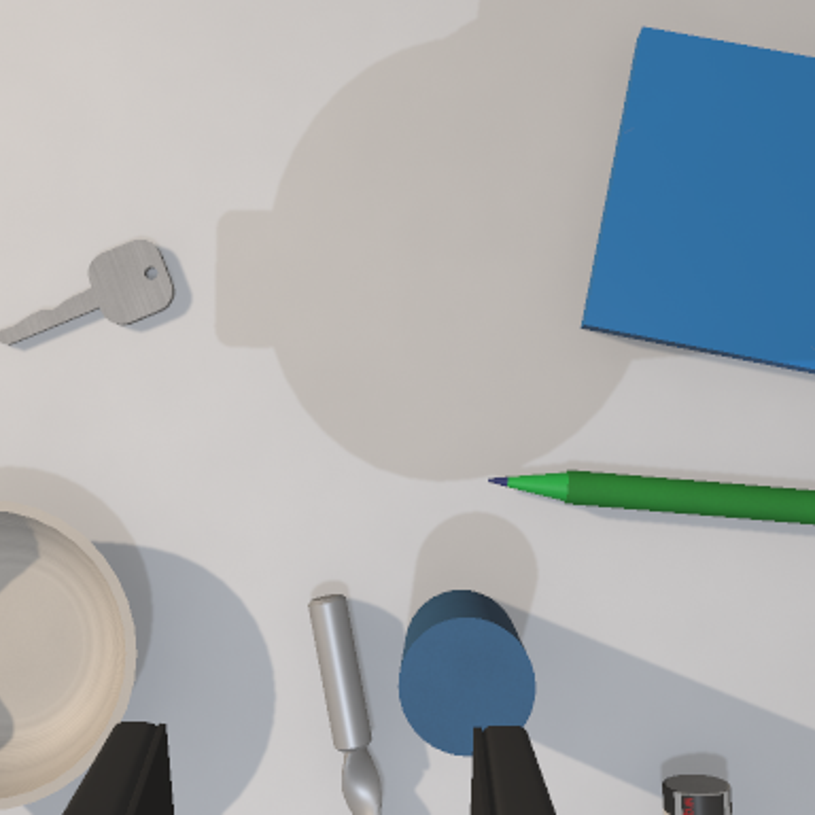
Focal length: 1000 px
The remaining forward travel before the fingers are even with the key at (107, 291) is 18.5 cm.
The sideways and vertical offset from the gripper's axis to the key at (107, 291) is 7.7 cm left and 2.0 cm up.
The lateral offset of the cylinder at (463, 671) from the gripper fingertips is 2.5 cm right.
To bring the tool in line with the pen at (735, 501), nudge it right.
The distance from the fingertips to the tile at (765, 206) is 22.0 cm.
The gap from the gripper tips to the drill bit at (344, 703) is around 15.4 cm.
Relative to where the gripper currently aims, the spot at pixel (94, 293) lies 8.1 cm left and 1.9 cm up.
